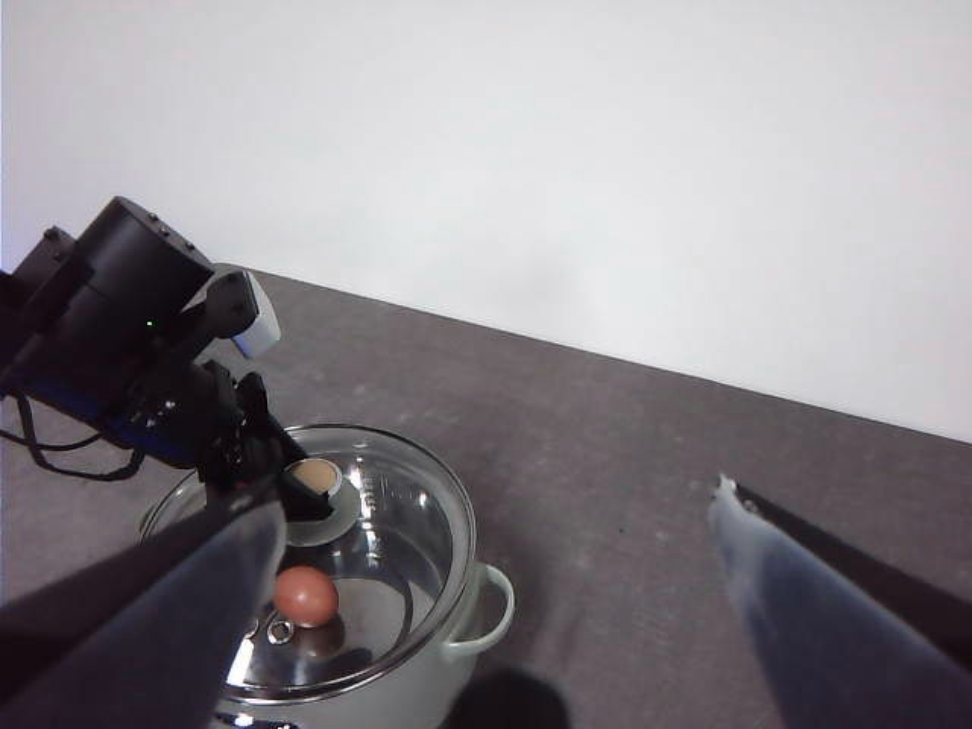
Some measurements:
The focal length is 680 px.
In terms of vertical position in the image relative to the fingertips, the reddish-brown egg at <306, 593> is further down.
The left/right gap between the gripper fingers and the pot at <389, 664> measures 6.8 cm to the left.
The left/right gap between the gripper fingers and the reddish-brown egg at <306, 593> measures 14.7 cm to the left.
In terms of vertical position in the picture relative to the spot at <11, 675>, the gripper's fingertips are further up.
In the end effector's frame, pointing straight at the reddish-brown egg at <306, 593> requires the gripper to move down.
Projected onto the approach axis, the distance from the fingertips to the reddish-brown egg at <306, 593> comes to 31.3 cm.
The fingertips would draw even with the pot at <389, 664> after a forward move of 22.2 cm.
